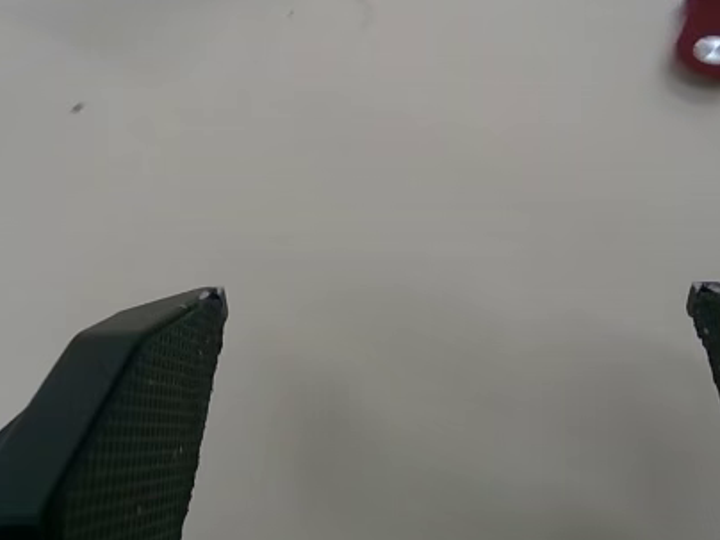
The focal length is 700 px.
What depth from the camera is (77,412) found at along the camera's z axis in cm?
6.6

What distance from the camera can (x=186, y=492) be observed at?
8.8 cm

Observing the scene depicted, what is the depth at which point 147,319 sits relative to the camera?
8.5 centimetres

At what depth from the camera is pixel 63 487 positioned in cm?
6.0

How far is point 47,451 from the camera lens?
6.2 centimetres

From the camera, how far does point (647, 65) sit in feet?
0.64

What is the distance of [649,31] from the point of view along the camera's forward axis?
0.20 m

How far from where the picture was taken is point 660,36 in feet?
0.65
